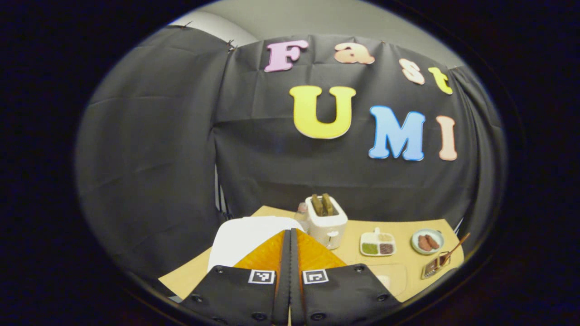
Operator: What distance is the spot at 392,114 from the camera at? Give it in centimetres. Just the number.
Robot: 62.6
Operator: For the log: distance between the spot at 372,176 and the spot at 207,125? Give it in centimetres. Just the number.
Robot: 108.9
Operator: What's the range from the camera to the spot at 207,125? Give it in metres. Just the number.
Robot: 0.815
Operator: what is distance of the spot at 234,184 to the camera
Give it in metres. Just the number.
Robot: 0.963
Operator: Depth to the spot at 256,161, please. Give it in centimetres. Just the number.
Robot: 87.7
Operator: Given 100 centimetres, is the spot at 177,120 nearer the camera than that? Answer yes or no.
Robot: Yes
